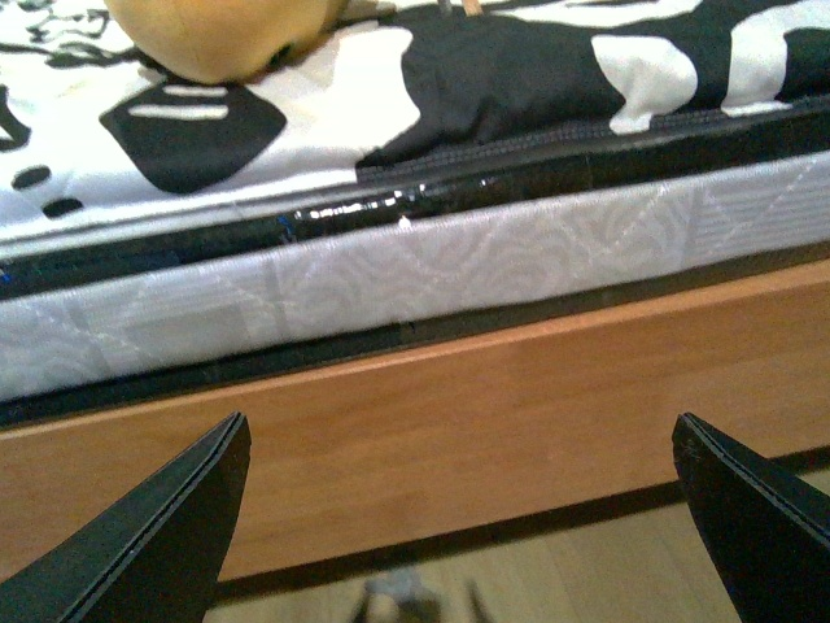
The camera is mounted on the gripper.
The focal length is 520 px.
Input: How much reach is still needed along the approach axis to get level with the toy seen at (222,31)?
Output: Approximately 17.2 centimeters.
Input: On which side, left or right, of the fingers is the toy seen at (222,31)?
Output: Left.
